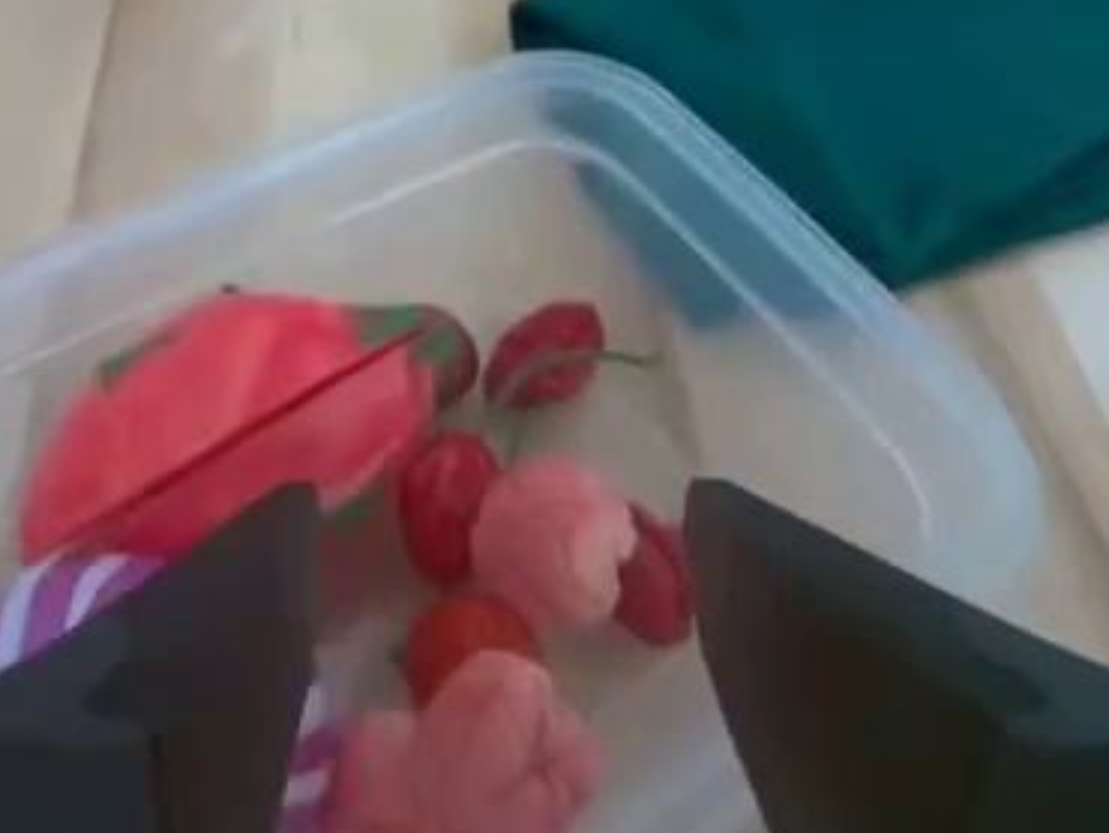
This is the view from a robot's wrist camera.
### Scanning this photo from top to bottom, which do you reach first, the red strawberry at (448, 474) or the tupperware? Answer in JSON.
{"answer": "the tupperware"}

### If a radar at the camera scanned the scene, which of the red strawberry at (448, 474) or the tupperware would give the longer echo delay? Answer in JSON.
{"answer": "the tupperware"}

### If depth keying removed only the more distant of the tupperware and the red strawberry at (448, 474), would the red strawberry at (448, 474) stay in the picture? Answer in JSON.
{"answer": "yes"}

### Scanning upward from the bottom edge of the image, which of the tupperware or the red strawberry at (448, 474) do you hit first? Answer in JSON.
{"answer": "the red strawberry"}

